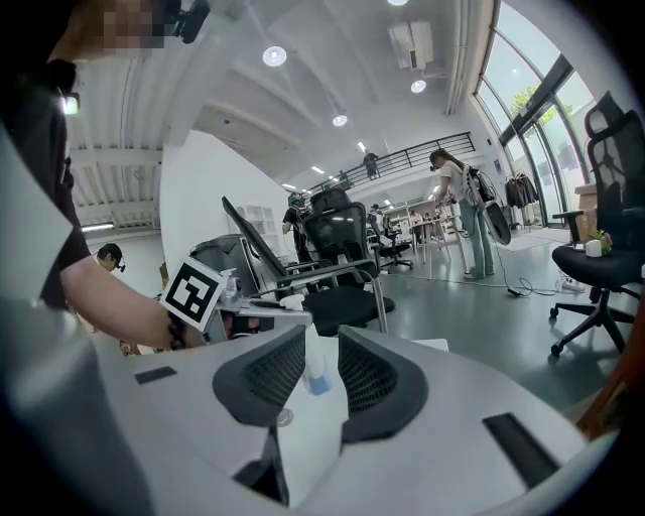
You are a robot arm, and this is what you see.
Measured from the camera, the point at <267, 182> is 3.55 m away.
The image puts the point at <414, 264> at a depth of 2.66 m.
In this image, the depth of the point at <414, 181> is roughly 4.74 m.
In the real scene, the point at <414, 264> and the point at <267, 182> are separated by 3.86 m, point to point.
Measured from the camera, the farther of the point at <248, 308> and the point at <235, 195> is the point at <235, 195>.
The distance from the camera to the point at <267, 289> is 1.56 m.
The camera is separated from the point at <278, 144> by 6.06 m.
